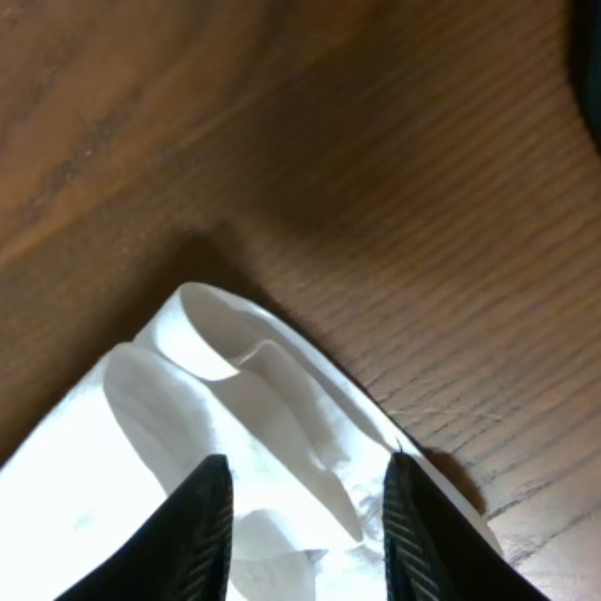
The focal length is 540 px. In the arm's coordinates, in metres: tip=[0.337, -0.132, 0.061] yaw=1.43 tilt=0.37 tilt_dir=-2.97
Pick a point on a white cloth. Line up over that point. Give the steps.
White cloth: pixel (316, 464)
Spot straight below the gripper: (338, 393)
Offset right in the image ≈ -0.006 m
Offset up in the image ≈ -0.020 m
Image right, in the arm's axes = (cos(yaw), sin(yaw)) = (cos(1.43), sin(1.43)) = (0.140, 0.990)
Image up, in the arm's axes = (-sin(yaw), cos(yaw)) = (-0.990, 0.140)
Move = offset right × image right + offset up × image up = -0.006 × (0.140, 0.990) + (-0.020) × (-0.990, 0.140) = (0.019, -0.009) m
Target = tip + move = (0.337, -0.132) + (0.019, -0.009) = (0.356, -0.141) m
Length of the move = √(0.019² + (-0.009)²) = 0.021 m
Lined up before the move (within 0.02 m)? 0.021 ≥ 0.02, so no
